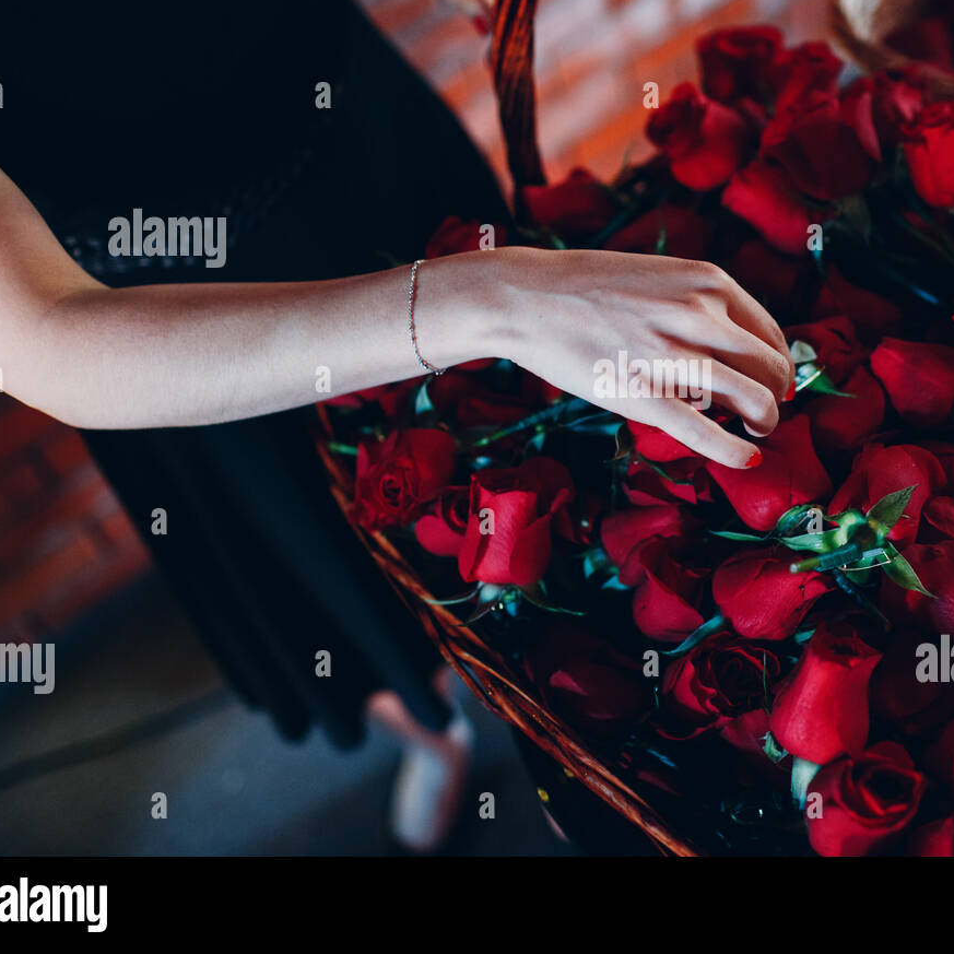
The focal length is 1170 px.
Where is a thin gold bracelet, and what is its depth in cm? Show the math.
Location: (412, 321)
Edge pixels: (411, 262), (431, 376)
Apparent size = √((431 - 411)² + (376 - 262)²) = 116 px
Actual size ≈ 5.3 cm
Distance from the camera = focal length · actual size / apparent size = 1170 · 5.3 / 116 = 53.5 cm
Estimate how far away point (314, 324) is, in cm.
54.7
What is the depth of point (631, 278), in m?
0.51
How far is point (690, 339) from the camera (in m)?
0.49
